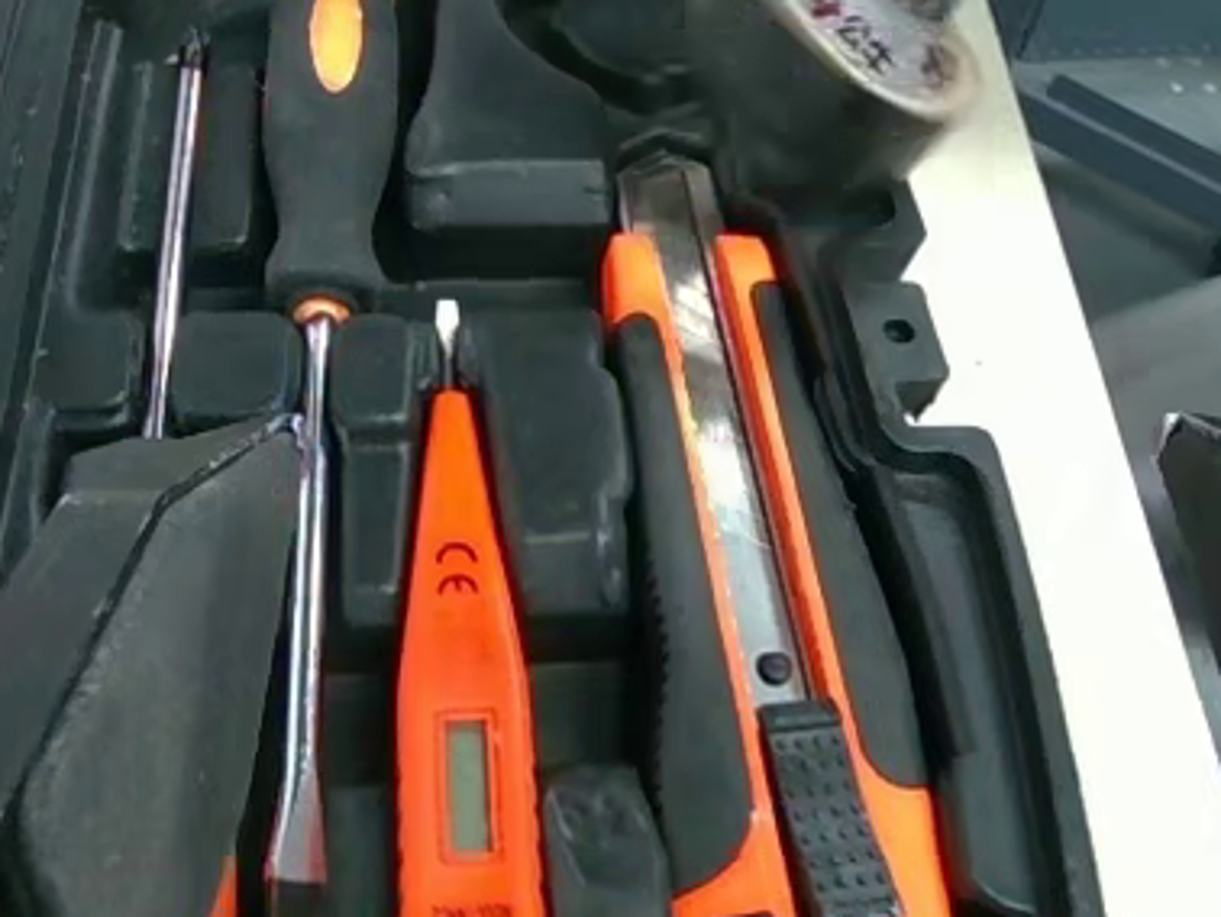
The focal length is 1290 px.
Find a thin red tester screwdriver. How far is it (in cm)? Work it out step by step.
Location: (469, 747)
Edges: (397, 714), (529, 710)
Size in pixels = sqrt((529 - 397)^2 + (714 - 710)^2) = 132 px
True size ≈ 1.7 cm
Distance = focal length * true size / size in pixels = 1290 * 1.7 / 132 = 16.6 cm
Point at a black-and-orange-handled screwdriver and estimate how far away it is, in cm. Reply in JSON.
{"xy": [318, 101], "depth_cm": 21.6}
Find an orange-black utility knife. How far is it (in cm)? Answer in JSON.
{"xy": [741, 589], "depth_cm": 18.8}
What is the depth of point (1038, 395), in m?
0.230
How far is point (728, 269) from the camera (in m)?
0.215
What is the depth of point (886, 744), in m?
0.173
